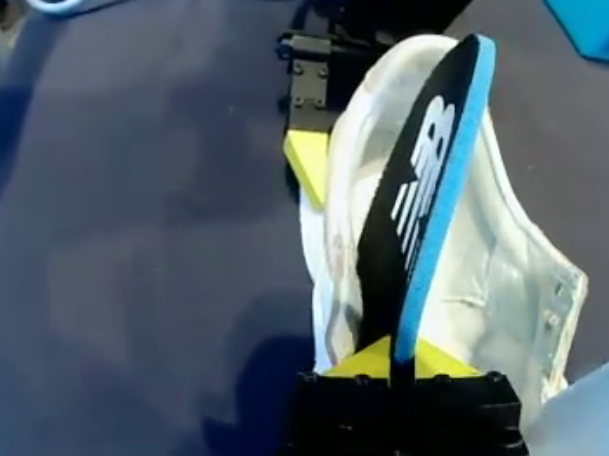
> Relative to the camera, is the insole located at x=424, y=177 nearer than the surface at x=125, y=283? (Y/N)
Y
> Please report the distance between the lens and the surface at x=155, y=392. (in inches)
7.7 inches
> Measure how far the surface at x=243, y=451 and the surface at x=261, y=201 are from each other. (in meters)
0.153 meters
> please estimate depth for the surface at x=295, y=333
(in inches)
8.1 inches
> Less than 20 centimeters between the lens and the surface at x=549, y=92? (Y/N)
N
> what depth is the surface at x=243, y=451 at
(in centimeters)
18.5 centimeters
